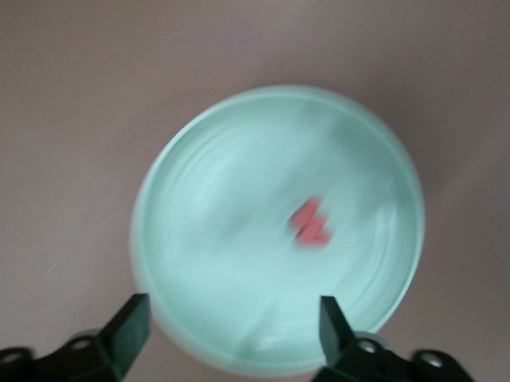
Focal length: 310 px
Question: my fingertips and the green plate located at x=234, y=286, less than 10 cm apart?
Answer: Yep

